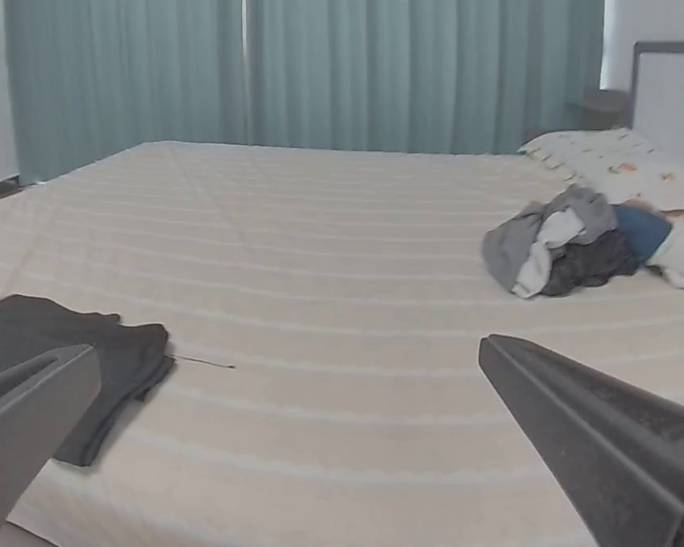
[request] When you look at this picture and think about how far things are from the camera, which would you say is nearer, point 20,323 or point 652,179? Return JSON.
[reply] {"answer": "point 20,323"}
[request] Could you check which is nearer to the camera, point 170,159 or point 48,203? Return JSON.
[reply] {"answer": "point 48,203"}
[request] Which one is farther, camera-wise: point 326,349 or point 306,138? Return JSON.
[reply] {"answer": "point 306,138"}
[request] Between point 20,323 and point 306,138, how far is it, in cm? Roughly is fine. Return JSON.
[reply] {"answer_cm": 162}
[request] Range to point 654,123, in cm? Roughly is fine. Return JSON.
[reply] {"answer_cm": 126}
